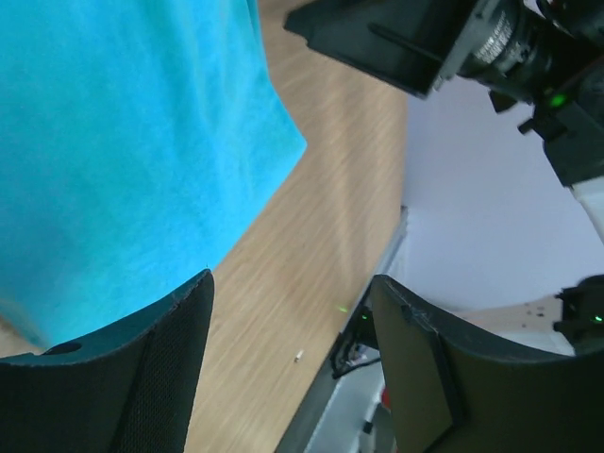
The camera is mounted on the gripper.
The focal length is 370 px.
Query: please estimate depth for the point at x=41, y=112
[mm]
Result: 144 millimeters
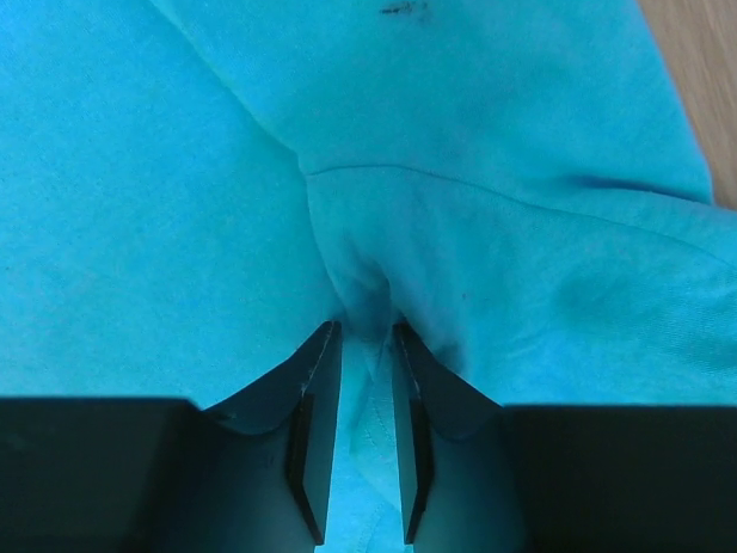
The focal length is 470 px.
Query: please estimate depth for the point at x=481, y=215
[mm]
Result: 135 millimeters
